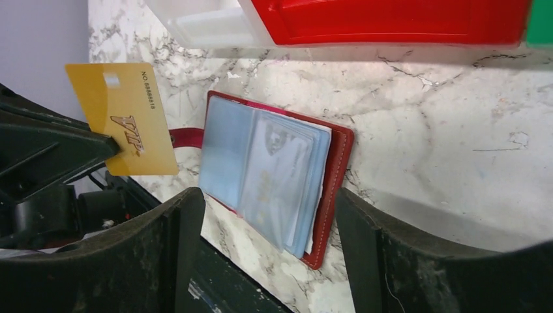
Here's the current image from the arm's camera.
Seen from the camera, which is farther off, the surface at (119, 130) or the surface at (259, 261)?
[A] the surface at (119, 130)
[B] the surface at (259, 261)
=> B
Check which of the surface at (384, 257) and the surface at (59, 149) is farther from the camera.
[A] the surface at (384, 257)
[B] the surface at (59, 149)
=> B
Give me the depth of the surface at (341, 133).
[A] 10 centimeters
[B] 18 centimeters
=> B
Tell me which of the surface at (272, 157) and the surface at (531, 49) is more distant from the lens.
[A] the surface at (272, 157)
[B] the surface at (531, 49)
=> A
